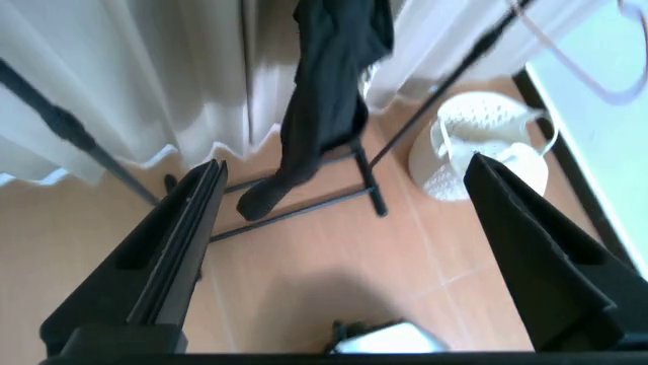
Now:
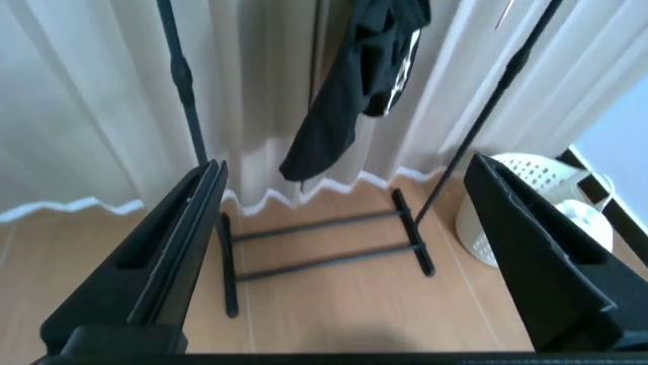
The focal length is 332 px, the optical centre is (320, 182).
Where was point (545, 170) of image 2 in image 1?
[498, 108]
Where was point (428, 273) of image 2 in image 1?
[381, 214]
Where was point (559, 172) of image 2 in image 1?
[510, 110]
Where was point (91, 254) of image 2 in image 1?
[28, 235]
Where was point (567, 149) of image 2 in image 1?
[522, 69]
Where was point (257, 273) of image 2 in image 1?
[215, 234]
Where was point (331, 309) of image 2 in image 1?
[291, 260]
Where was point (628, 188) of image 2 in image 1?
[569, 113]
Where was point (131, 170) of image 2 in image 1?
[43, 152]
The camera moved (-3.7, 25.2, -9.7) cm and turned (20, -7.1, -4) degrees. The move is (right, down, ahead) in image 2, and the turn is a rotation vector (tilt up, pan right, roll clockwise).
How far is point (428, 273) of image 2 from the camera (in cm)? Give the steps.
In image 1: (381, 214)
Lens distortion: small
Corrected for the turn = (381, 214) rotated by (-20, 7.1, 4) degrees = (427, 350)
Parallax in y = 350 - 273 = 77 px
Pixels from centre = 350 - 182 = 168 px
Depth = (focal length * move down - pixels from centre * move ahead) / parallax = (332 * 25.2 - 168 * (-9.7)) / 77 = (8366.4 - (-1629.6)) / 77 = 9996 / 77 = 129.8 cm
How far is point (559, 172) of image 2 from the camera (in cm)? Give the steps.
In image 1: (510, 110)
Lens distortion: small
Corrected for the turn = (510, 110) rotated by (-20, 7.1, 4) degrees = (568, 242)
Parallax in y = 242 - 172 = 70 px
Pixels from centre = 242 - 182 = 60 px
Depth = (focal length * move down - pixels from centre * move ahead) / parallax = (332 * 25.2 - 60 * (-9.7)) / 70 = (8366.4 - (-582)) / 70 = 8948.4 / 70 = 127.8 cm
